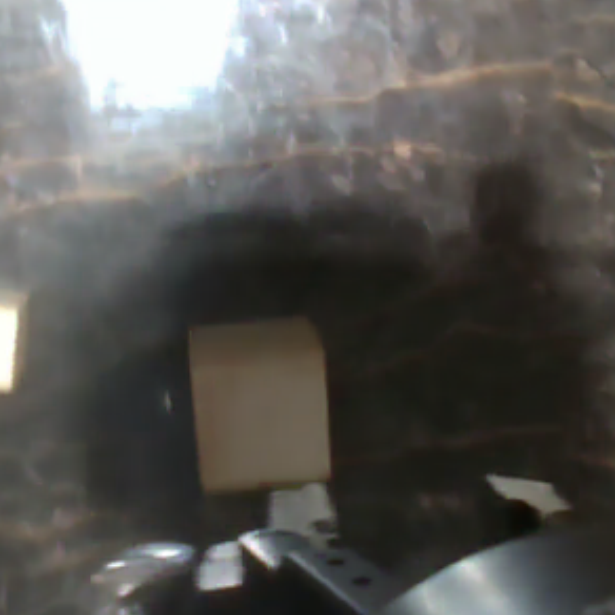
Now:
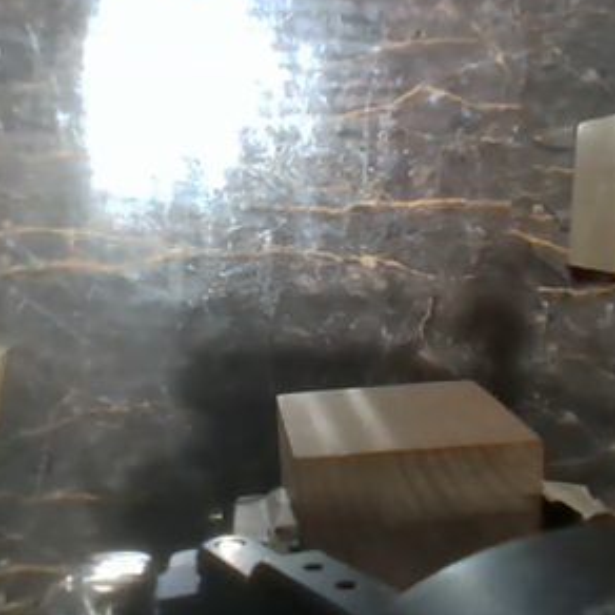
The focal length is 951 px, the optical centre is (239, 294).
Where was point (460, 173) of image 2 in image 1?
[494, 37]
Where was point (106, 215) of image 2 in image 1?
[112, 136]
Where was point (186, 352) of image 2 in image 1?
[218, 275]
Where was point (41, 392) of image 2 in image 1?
[69, 336]
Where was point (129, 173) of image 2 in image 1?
[132, 86]
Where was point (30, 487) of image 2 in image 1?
[73, 435]
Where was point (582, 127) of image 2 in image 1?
out of view
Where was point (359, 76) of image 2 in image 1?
out of view
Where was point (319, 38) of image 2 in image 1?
out of view
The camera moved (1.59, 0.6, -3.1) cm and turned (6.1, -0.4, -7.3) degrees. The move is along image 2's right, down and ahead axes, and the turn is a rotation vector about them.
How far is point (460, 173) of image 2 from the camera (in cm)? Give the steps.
Same point in image 1: (494, 37)
Lens distortion: small
Without the rotation = (494, 37) rotated by (-6.1, 0.4, 7.3) degrees = (519, 176)
Disparity in x = 519 - 460 = 59 px
Pixels from centre = 519 - 239 = 280 px
Depth = (focal length * move right - pixels from centre * move ahead) / disparity = (951 * 1.59 - 280 * (-3.1)) / 59 = (1512.09 - (-868)) / 59 = 2380.09 / 59 = 40.3 cm
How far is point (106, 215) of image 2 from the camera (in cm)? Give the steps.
Same point in image 1: (112, 136)
Lens distortion: small
Without the rotation = (112, 136) rotated by (-6.1, 0.4, 7.3) degrees = (135, 224)
Disparity in x = 135 - 106 = 29 px
Pixels from centre = 135 - 239 = -104 px
Depth = (focal length * move right - pixels from centre * move ahead) / disparity = (951 * 1.59 - (-104) * (-3.1)) / 29 = (1512.09 - 322.4) / 29 = 1189.69 / 29 = 41.0 cm
